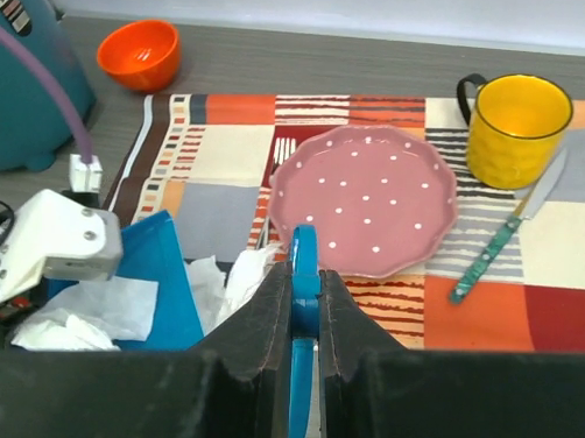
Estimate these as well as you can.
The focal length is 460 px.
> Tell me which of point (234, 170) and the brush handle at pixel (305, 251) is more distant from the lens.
point (234, 170)
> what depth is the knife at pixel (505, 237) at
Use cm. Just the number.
43.6
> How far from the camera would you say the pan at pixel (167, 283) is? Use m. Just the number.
0.348
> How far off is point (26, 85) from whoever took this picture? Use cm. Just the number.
51.8
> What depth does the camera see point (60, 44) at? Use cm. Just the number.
56.0
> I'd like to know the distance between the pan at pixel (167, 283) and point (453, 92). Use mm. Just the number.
419
